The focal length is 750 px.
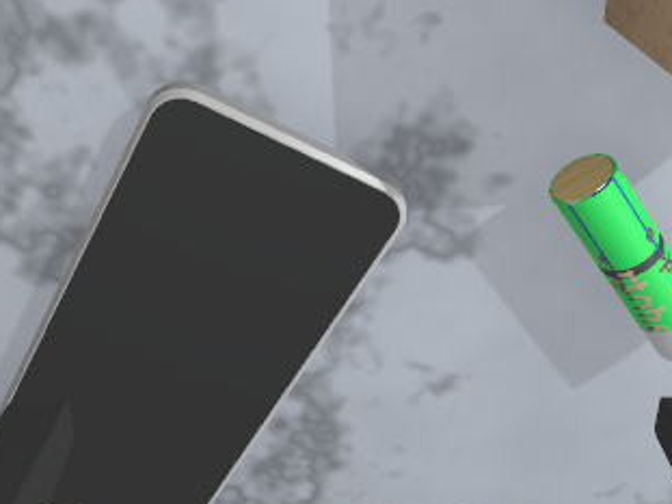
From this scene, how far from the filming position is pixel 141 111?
18.8 cm

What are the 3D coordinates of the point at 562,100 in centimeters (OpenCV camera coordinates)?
(5.8, -3.9, 19.0)

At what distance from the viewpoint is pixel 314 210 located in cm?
19.6

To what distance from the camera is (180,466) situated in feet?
0.804

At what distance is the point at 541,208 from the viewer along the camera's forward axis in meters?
0.208

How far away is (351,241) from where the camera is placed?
0.662ft

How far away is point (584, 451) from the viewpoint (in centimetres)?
26.0

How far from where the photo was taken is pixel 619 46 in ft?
0.600

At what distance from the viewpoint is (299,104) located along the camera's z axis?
0.188 metres

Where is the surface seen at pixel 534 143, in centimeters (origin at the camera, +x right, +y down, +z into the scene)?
(5.2, -2.9, 19.7)
